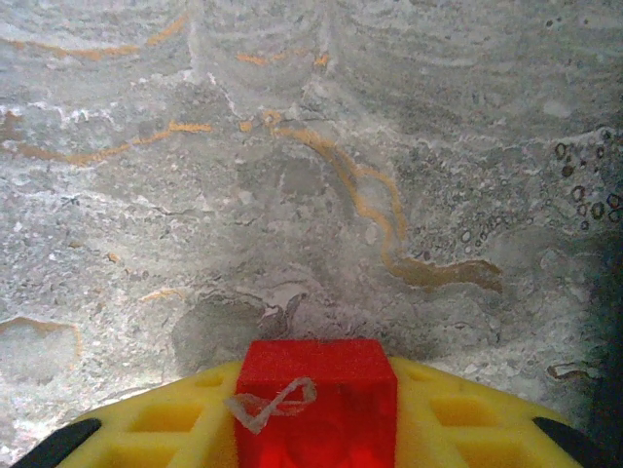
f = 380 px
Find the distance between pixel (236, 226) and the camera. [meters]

0.095 m.

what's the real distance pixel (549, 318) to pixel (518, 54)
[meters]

0.069 m.

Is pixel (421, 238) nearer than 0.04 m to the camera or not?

No.

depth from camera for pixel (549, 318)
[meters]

0.101 m.

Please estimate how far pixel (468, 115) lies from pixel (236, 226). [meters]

0.064 m.

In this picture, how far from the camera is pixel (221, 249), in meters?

0.095 m.

